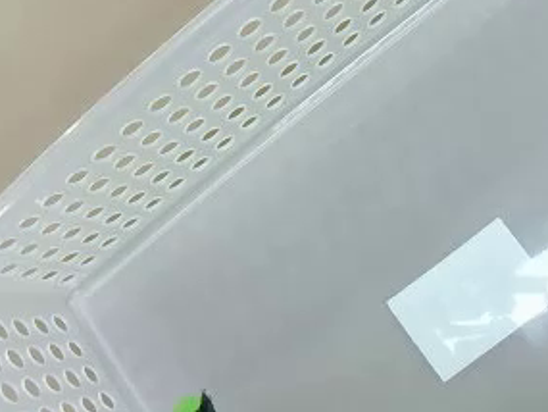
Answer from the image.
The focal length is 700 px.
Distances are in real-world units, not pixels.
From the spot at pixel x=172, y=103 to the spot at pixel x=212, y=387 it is 4.4 inches.
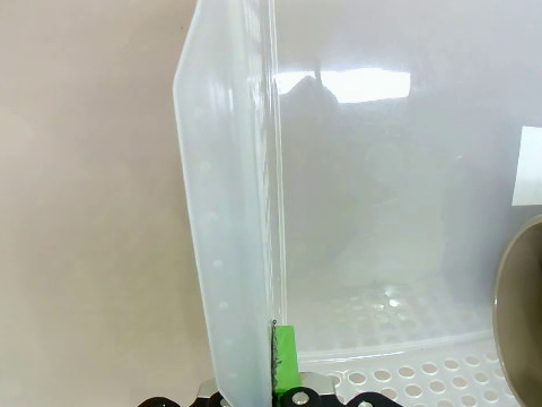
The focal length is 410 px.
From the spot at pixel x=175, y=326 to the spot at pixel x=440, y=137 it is 6.6 inches.
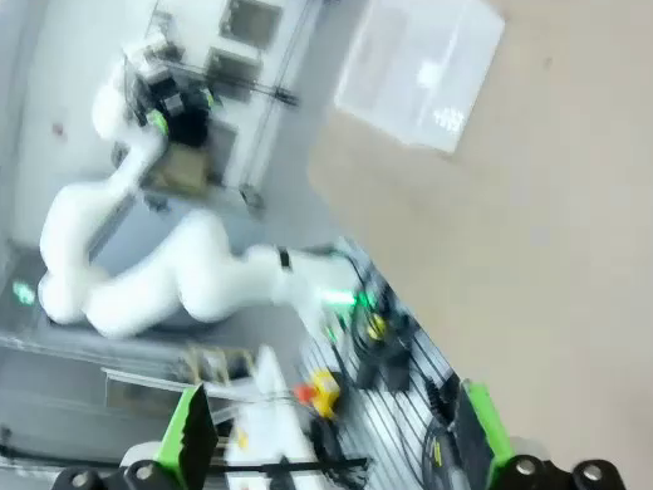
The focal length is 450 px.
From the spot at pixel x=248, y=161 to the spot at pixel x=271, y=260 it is 133.0 inches.
